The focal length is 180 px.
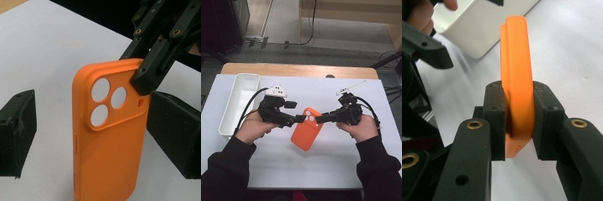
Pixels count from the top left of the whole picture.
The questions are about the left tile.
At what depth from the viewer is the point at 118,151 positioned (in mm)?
158

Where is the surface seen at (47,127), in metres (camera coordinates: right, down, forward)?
(-0.079, 0.041, 0.262)

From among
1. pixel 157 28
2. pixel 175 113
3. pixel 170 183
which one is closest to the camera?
pixel 175 113

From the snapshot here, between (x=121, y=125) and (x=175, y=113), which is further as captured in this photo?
(x=121, y=125)

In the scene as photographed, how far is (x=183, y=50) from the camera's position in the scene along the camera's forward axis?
0.145m

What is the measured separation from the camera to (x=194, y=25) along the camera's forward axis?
14.1 centimetres

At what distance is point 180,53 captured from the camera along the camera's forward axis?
145mm

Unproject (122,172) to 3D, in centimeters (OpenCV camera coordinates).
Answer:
(2.0, 6.6, 17.3)

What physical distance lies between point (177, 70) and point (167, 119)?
395 mm

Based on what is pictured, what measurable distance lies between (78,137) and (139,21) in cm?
12.5

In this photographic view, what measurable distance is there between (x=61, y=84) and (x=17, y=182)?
0.177 meters

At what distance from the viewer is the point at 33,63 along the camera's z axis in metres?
0.333

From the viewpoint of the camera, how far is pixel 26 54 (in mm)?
340

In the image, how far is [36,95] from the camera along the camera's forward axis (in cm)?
29.1

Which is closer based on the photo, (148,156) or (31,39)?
(148,156)

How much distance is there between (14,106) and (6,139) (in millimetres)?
18

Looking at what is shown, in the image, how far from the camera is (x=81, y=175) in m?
0.140
